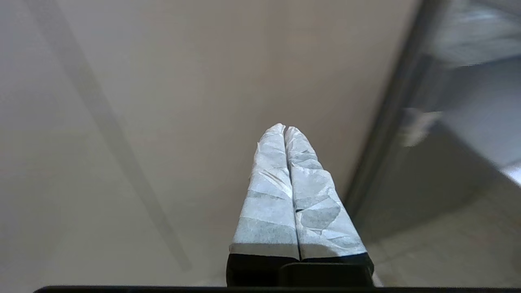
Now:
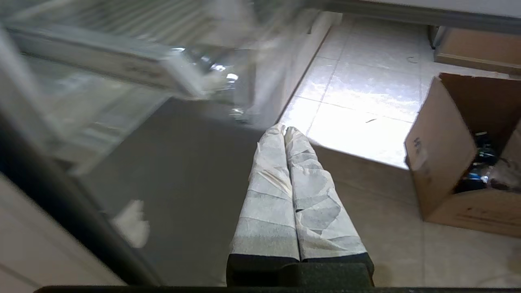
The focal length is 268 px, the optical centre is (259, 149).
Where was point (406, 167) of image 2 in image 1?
hidden
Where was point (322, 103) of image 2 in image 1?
hidden
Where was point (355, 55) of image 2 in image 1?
hidden
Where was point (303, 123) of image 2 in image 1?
hidden
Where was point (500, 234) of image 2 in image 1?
out of view
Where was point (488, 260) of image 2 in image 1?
out of view
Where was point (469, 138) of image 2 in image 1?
out of view
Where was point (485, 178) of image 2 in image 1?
out of view
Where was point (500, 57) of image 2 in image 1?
out of view
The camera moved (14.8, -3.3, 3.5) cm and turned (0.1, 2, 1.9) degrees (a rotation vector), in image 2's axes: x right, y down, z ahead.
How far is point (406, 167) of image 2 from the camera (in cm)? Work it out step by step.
Match in image 1: hidden, so can't triangulate
Depth ≈ 132.3 cm
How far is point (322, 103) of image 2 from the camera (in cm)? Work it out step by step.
Match in image 1: hidden, so can't triangulate
Depth ≈ 170.4 cm
